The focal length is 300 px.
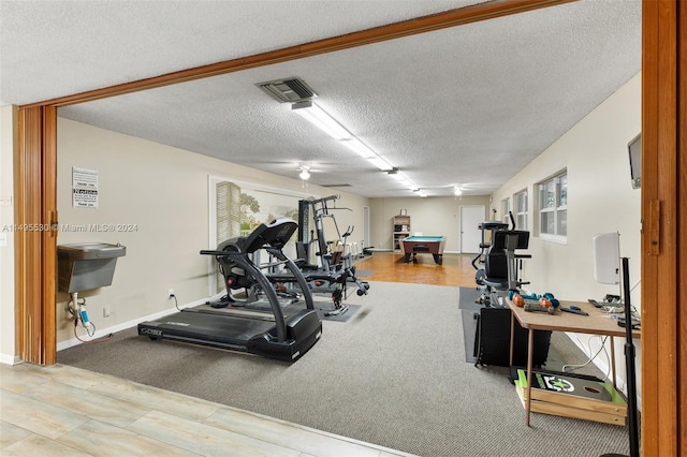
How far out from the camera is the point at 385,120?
10.1ft

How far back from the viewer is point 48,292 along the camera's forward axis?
2.59m

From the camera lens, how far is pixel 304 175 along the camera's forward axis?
5434 millimetres

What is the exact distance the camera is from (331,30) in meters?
1.53

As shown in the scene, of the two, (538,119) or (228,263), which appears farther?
(228,263)

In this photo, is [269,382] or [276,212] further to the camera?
[276,212]

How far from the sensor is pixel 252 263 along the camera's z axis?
307 cm

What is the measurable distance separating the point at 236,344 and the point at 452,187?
23.9 ft

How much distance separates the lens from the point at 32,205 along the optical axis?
256 centimetres

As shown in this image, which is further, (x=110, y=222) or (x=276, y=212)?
(x=276, y=212)

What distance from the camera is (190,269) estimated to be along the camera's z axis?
439cm

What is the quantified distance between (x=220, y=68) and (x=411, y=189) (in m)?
7.61

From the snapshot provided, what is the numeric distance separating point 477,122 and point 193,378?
140 inches

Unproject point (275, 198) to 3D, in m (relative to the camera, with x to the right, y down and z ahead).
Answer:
(-1.42, -0.61, 6.24)

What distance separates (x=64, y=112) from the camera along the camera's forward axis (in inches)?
112

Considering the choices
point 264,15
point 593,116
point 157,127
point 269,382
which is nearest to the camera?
point 264,15

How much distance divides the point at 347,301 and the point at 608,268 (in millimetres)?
3557

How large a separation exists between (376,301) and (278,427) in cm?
306

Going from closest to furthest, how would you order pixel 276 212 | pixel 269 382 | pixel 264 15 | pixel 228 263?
pixel 264 15 < pixel 269 382 < pixel 228 263 < pixel 276 212

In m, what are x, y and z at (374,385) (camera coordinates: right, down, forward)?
(0.23, 1.21, 2.30)

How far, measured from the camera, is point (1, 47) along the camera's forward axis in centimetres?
171

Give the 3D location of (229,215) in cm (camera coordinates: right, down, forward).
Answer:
(-193, -23, 508)

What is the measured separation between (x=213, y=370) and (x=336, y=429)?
4.23ft
